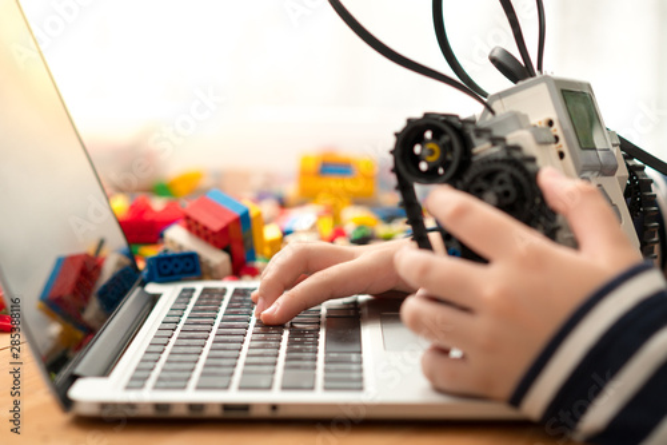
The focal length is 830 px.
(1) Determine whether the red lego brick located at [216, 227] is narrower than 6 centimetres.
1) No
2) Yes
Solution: 2
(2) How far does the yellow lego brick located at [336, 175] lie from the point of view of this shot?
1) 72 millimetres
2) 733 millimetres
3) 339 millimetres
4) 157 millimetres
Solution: 2
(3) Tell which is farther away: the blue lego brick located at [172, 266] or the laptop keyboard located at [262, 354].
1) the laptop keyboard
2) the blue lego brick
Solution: 2
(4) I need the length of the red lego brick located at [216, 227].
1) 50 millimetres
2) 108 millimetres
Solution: 1
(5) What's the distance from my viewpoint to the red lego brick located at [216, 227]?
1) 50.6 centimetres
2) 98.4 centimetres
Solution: 1
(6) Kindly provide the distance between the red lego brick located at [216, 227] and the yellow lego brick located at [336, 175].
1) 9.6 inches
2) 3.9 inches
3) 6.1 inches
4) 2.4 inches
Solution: 1
